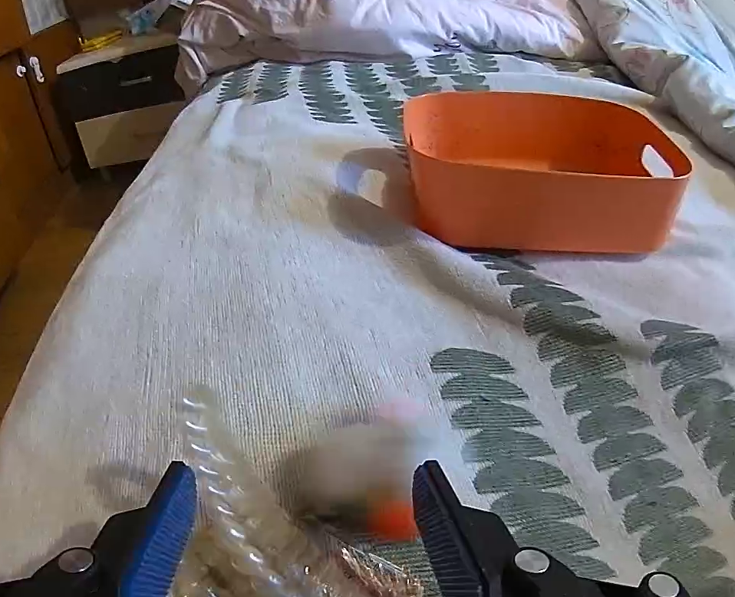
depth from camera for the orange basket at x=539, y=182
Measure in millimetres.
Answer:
254 mm from the camera.
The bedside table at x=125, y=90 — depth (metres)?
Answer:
About 1.103 m from the camera.
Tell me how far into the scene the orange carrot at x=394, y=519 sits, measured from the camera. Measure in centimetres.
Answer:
Estimated at 16.1 cm.
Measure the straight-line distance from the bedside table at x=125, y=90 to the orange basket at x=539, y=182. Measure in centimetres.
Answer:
The distance is about 124.7 cm.
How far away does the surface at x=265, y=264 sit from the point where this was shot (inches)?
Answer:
About 11.0 in.
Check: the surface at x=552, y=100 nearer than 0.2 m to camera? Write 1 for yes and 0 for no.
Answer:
0
